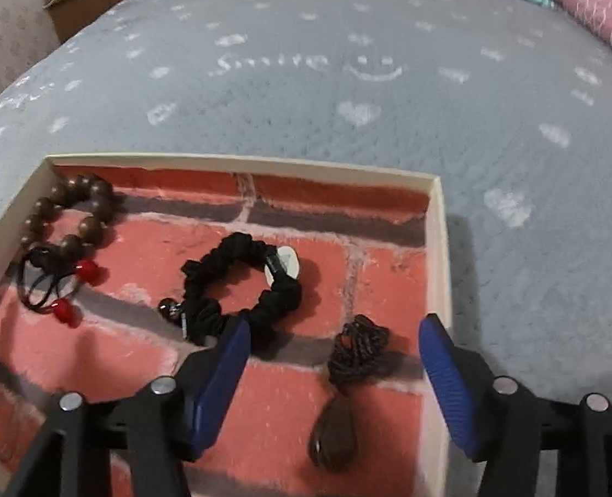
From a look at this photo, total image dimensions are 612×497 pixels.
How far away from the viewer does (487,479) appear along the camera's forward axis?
0.042 meters

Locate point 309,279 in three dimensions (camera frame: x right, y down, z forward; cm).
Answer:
(0.2, 1.7, 18.7)

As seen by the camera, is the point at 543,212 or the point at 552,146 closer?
the point at 543,212

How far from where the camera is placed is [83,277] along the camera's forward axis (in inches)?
7.46

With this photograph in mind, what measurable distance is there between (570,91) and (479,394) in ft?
1.570

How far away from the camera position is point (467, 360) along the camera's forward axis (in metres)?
0.078

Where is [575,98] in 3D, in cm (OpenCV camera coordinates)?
(35.5, -19.7, 30.9)

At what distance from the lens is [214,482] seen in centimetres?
12.6

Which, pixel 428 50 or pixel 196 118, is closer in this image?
pixel 196 118

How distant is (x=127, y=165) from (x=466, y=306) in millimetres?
250

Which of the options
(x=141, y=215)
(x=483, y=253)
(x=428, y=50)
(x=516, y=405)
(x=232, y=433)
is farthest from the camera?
(x=428, y=50)

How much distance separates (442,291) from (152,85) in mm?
413

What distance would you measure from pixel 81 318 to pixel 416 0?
0.819m

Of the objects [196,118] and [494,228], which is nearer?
[494,228]

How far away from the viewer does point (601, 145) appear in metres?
0.248

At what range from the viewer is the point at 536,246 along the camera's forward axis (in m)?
0.189

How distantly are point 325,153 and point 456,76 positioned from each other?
22.2 cm

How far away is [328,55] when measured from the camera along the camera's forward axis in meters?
0.375

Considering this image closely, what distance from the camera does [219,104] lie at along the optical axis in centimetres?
31.2

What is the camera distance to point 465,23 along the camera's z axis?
0.480 metres

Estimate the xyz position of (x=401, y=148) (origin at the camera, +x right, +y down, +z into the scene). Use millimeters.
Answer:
(76, -80, 255)

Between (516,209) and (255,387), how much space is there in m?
0.208

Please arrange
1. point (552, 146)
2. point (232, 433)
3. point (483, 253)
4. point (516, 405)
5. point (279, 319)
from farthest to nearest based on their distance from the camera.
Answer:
point (552, 146), point (483, 253), point (279, 319), point (232, 433), point (516, 405)
